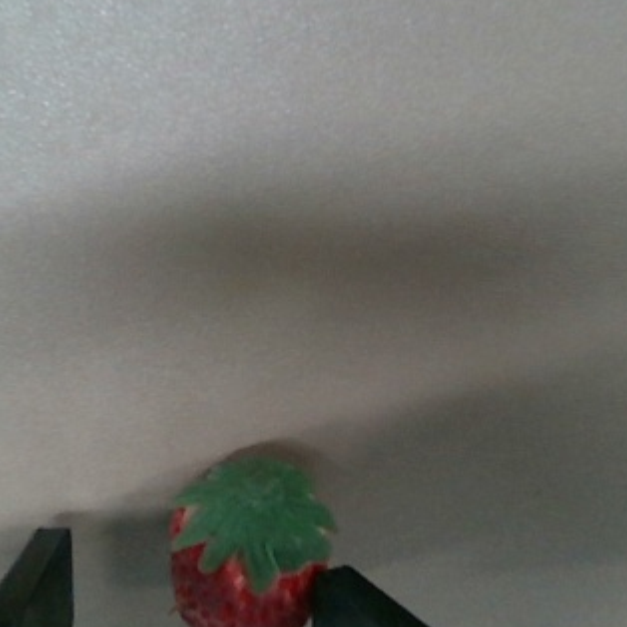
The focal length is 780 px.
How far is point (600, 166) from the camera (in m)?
0.146
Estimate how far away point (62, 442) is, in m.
0.154
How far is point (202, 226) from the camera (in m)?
0.147
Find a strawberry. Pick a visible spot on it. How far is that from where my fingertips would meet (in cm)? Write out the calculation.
Where the fingertips would meet: pixel (197, 570), depth ≈ 16.4 cm
Strawberry: pixel (250, 524), depth ≈ 13.8 cm
Ahead = object depth - fingertip depth = 13.8 - 16.4 = -2.6 cm
Right of the fingertips ≈ 1.1 cm
Down from the fingertips ≈ -1.8 cm
Total distance = √(ahead² + right² + down²) = √((-2.6)² + 1.1² + (-1.8)²) = 3.3 cm
